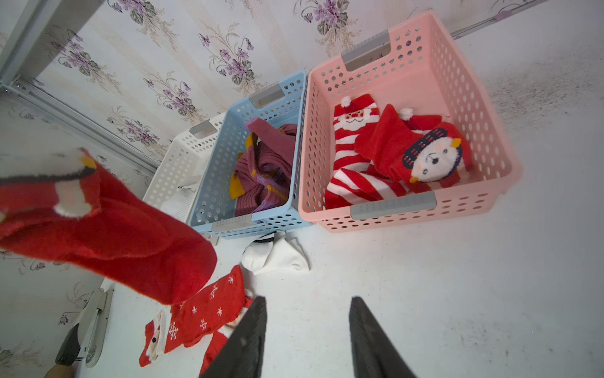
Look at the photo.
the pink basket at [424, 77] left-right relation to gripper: Right
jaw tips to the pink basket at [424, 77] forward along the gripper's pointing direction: 347 mm
